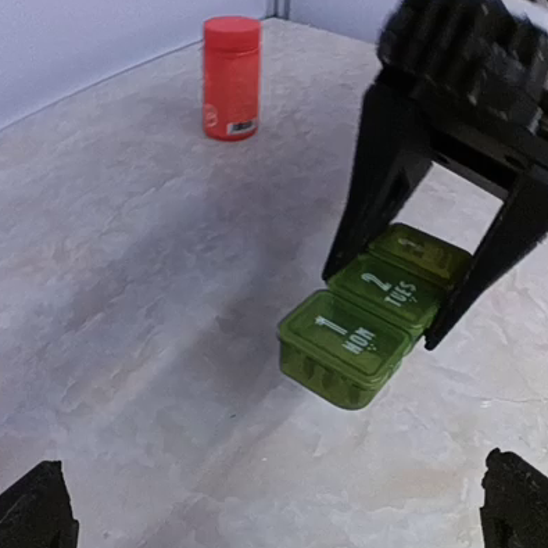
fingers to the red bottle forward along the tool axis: 0.373 m.
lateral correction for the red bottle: Left 0.035 m.
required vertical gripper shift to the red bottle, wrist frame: Up 0.009 m.
